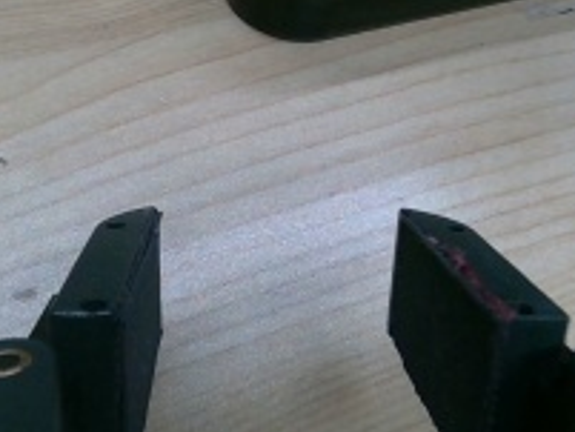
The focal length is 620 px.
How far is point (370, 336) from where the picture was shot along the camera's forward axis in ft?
0.403

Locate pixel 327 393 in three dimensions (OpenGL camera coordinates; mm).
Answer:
(7, -33, -116)

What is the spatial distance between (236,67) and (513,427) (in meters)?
0.103

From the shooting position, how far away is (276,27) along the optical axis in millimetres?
152

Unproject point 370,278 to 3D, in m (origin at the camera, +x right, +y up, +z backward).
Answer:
(0.016, -0.013, -0.129)

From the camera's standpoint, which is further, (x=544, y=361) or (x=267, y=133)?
(x=267, y=133)

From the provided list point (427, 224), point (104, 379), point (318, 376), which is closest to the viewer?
point (104, 379)

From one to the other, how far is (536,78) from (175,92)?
0.092 meters

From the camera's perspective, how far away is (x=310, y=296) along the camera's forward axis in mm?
124

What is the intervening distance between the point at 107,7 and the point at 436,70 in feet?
0.273

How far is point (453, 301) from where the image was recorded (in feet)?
0.270

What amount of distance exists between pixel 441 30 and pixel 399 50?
0.015 metres

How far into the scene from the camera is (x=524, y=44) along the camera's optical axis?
6.76 inches

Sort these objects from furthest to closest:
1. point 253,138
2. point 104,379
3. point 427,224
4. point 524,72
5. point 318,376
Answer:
point 524,72 > point 253,138 > point 318,376 > point 427,224 > point 104,379

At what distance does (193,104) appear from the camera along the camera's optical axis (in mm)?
141

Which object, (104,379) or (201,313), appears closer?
(104,379)

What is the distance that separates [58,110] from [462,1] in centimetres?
10.6

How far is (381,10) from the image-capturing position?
6.17 inches

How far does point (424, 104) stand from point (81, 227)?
0.283ft

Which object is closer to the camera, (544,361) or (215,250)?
(544,361)

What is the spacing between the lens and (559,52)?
6.79 inches

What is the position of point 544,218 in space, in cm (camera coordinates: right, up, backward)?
(5.7, -0.1, -14.5)

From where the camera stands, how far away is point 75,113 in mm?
133
